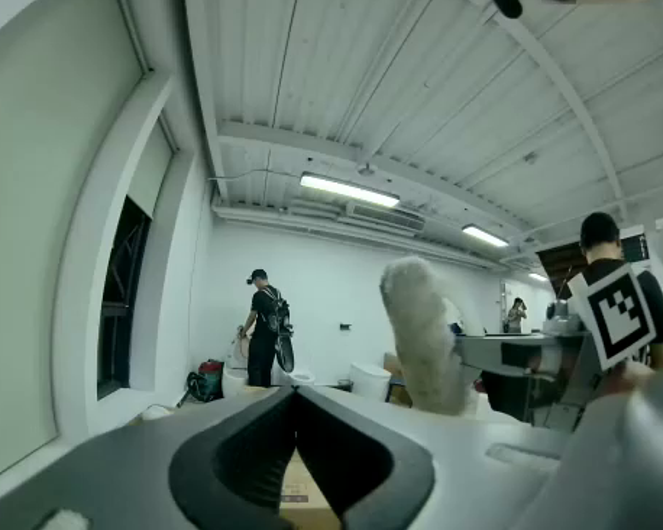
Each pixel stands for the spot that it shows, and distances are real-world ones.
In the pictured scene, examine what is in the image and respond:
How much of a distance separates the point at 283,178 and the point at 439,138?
1940mm

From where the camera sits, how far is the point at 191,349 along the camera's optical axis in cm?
233.4

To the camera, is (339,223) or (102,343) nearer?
(102,343)

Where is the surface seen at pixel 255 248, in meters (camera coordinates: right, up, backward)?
(-1.181, 0.274, -3.269)

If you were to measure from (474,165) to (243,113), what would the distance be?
2.569 m

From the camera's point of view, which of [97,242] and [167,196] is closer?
[97,242]

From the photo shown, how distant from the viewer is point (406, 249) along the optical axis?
4353 millimetres

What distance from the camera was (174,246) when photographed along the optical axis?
1.609 m

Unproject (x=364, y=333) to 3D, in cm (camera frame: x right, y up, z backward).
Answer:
(57.7, -117.4, -364.7)

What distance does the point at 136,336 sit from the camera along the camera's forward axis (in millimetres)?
1263

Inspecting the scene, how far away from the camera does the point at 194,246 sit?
2.217 metres

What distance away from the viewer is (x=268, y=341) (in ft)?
7.544

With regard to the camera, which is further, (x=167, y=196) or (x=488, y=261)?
(x=488, y=261)

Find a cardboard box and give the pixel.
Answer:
(310,504)

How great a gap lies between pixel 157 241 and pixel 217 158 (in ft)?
3.739

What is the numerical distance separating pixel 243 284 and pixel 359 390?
2354 millimetres

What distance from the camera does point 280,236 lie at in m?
3.461

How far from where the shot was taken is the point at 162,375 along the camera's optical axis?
140.5cm
